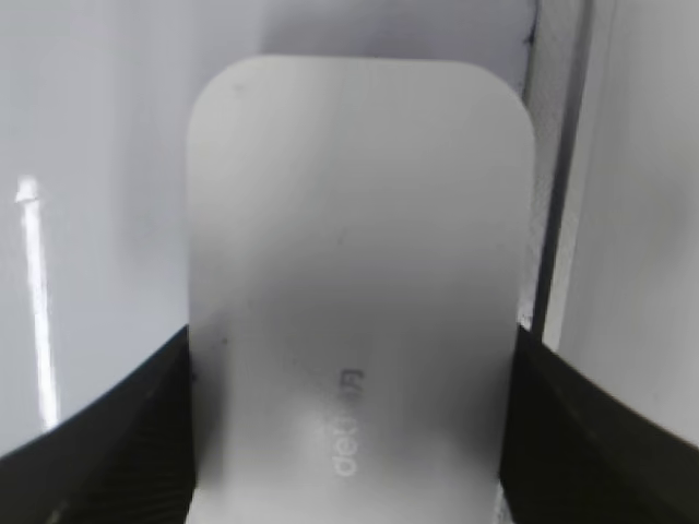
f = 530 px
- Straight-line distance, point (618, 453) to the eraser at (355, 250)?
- approximately 5.1 centimeters
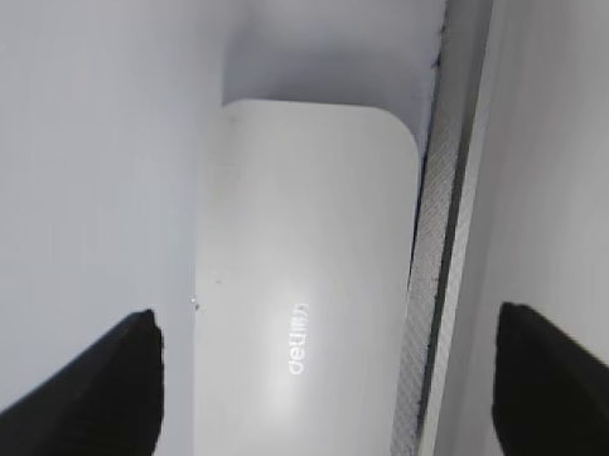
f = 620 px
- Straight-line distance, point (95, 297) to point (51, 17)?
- approximately 9.1 centimeters
